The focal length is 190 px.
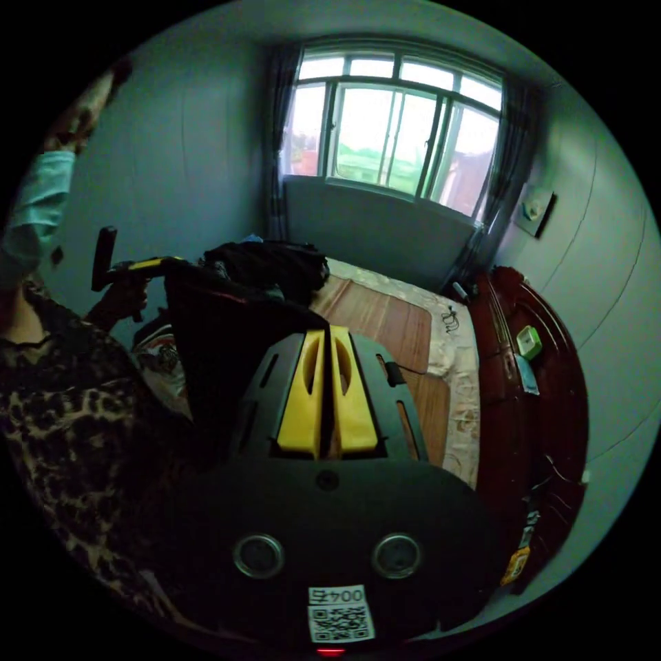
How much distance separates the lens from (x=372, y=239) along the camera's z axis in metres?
2.71

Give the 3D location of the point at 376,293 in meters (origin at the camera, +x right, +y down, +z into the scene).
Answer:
(0.441, -0.401, 1.846)

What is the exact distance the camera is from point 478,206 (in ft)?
5.78

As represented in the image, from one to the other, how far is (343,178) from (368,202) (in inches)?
22.42

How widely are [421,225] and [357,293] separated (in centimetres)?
156.3

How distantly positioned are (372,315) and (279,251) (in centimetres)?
96.0

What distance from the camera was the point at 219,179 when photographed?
1.85 metres

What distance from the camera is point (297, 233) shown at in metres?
3.24

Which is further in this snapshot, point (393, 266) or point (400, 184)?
point (393, 266)

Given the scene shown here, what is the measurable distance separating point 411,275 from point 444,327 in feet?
4.91

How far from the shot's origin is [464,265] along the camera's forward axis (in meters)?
2.25

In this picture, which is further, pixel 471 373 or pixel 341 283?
pixel 341 283

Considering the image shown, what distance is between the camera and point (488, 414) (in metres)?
0.90

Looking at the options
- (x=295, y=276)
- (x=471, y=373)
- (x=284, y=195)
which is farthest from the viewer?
(x=284, y=195)

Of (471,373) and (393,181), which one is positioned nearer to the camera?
(471,373)

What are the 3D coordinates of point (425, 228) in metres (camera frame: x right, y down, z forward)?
(1.291, -1.462, 2.261)

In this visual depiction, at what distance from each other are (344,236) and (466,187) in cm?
199.3

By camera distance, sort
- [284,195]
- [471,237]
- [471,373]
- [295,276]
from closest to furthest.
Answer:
[471,373] < [295,276] < [471,237] < [284,195]

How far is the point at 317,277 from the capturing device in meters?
1.70

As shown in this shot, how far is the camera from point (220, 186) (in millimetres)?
1936

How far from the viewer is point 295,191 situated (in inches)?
104.04

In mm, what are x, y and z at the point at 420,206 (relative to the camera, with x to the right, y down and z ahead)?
(1178, -1710, 2082)

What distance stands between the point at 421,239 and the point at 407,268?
0.52 meters
